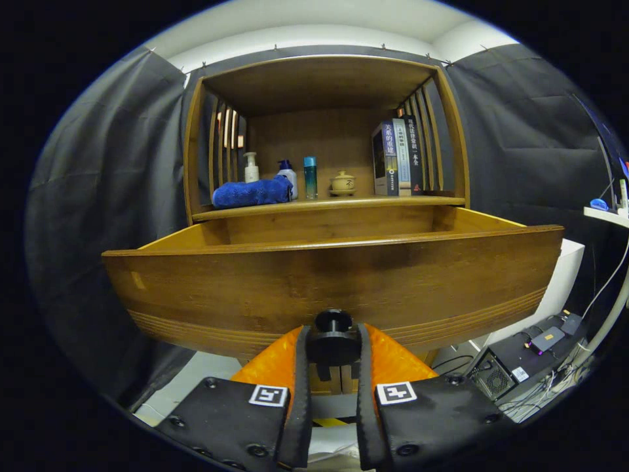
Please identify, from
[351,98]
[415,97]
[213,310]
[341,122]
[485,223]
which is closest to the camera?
[213,310]

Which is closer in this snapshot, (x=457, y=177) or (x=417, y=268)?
(x=417, y=268)

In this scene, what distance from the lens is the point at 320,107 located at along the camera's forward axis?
2.053 feet

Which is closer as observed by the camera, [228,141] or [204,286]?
[204,286]

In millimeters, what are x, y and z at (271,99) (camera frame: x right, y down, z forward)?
(-146, -487, 530)

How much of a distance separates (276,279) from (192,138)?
0.412 metres

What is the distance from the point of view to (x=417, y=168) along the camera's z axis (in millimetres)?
511

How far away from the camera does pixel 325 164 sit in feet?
2.279

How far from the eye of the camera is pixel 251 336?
0.160 m

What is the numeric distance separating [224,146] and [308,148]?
0.956ft

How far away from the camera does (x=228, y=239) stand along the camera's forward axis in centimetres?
48.7

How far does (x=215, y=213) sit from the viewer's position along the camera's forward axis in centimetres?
38.7

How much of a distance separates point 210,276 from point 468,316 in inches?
8.95

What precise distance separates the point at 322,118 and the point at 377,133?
0.732ft

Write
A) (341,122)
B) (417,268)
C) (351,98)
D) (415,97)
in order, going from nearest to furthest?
(417,268) < (415,97) < (351,98) < (341,122)

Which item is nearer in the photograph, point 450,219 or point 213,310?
point 213,310

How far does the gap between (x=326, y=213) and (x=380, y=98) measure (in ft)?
1.630

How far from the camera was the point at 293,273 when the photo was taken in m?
0.145

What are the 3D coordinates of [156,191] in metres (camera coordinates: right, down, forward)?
(-0.858, -0.286, 0.901)

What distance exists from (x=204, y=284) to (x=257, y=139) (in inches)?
27.33

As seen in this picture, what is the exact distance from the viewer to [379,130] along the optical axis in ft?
1.747

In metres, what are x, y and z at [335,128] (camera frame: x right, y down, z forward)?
(0.065, -0.433, 0.659)

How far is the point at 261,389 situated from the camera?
6.2 cm
